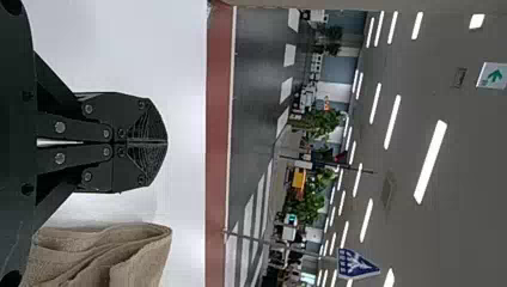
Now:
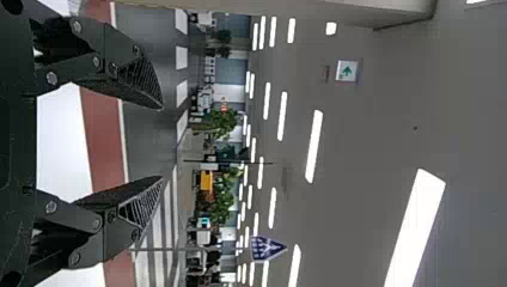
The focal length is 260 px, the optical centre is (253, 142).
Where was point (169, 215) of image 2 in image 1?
[259, 207]
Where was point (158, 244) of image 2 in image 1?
[247, 232]
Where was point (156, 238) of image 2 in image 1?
[245, 226]
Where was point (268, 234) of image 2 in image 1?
[358, 248]
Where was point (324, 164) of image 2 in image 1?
[441, 186]
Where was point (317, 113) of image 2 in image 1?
[440, 124]
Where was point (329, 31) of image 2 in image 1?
[473, 25]
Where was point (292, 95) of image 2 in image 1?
[407, 99]
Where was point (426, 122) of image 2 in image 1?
out of view
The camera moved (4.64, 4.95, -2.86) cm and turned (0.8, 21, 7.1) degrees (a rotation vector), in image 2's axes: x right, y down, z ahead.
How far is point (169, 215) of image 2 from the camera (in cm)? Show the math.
Same point in image 1: (259, 207)
Lens distortion: small
With the camera's turn undone = (259, 207) rotated by (-0.8, -21, -7.1) degrees = (169, 219)
Disparity in y = 219 - 215 = 4 px, too small to triangulate
Depth ≈ 575.7 cm
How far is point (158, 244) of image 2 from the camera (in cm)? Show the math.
Same point in image 1: (247, 232)
Lens distortion: small
With the camera's turn undone = (247, 232) rotated by (-0.8, -21, -7.1) degrees = (159, 249)
Disparity in y = 249 - 244 = 5 px, too small to triangulate
Depth ≈ 483.2 cm
